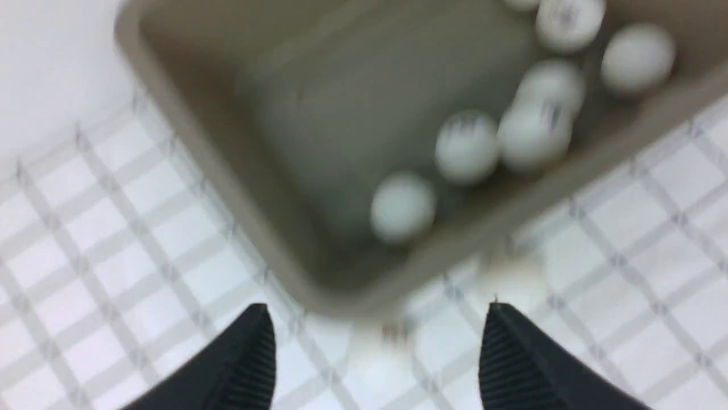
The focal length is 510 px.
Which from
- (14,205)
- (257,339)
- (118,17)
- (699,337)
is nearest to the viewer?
(257,339)

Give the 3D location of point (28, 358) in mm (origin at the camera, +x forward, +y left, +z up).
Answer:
(331, 217, -94)

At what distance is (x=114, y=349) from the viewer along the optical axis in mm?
328

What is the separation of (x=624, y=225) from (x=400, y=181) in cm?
14.2

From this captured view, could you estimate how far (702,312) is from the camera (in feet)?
0.994

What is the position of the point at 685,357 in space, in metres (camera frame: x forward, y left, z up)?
(0.300, -0.185, -0.085)

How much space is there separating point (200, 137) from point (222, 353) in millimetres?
180

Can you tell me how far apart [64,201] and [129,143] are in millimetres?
58

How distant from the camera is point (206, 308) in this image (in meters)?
0.328

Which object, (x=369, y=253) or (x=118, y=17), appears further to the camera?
(x=369, y=253)

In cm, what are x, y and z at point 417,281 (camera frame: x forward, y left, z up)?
(23.0, -2.3, -3.1)

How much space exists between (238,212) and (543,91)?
0.610ft

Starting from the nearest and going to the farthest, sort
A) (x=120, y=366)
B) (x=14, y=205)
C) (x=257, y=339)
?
(x=257, y=339)
(x=120, y=366)
(x=14, y=205)

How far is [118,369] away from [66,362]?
0.114 feet

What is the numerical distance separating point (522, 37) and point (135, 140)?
0.270 meters

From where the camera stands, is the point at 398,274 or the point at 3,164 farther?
the point at 3,164

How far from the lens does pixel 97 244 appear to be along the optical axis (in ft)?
1.118

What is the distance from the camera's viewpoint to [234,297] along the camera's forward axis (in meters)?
0.328

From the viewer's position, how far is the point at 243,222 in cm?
23.8

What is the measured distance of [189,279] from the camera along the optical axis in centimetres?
33.2

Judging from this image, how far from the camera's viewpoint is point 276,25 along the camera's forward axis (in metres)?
0.324

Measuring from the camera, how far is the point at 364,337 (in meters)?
0.316

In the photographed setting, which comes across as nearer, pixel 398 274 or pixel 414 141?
pixel 398 274
